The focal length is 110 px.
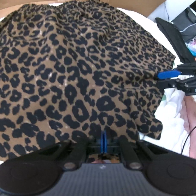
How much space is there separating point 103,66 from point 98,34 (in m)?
0.091

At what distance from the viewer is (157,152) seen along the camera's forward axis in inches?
2.75

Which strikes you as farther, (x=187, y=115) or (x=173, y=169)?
(x=187, y=115)

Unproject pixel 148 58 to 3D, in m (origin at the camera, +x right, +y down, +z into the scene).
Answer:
(0.149, -0.120, 0.295)

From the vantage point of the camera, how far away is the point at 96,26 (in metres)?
0.257

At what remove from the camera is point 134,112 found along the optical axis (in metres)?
0.204

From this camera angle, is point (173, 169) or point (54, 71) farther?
point (54, 71)

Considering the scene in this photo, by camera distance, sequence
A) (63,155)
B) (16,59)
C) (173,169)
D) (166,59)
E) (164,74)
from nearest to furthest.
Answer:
(173,169)
(63,155)
(16,59)
(164,74)
(166,59)

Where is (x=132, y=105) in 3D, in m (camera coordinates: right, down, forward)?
(0.067, 0.014, 0.207)

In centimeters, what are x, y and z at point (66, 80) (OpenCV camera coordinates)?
(-5.6, -3.1, 19.2)

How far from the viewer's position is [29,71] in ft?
0.576

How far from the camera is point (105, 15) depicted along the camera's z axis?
0.280 meters

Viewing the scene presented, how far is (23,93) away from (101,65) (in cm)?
16.2

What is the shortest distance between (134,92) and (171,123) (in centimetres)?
14.2

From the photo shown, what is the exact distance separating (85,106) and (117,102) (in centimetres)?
5.9

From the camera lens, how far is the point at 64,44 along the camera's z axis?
20.0 centimetres

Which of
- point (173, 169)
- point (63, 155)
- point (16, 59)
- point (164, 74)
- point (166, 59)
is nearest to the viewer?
point (173, 169)

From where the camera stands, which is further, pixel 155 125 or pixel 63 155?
pixel 155 125

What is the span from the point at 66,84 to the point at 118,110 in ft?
0.342

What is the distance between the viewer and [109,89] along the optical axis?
0.214 m

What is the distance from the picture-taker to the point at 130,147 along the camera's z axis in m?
0.079

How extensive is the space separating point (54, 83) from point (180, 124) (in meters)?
0.341

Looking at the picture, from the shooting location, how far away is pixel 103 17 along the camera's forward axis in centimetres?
27.1
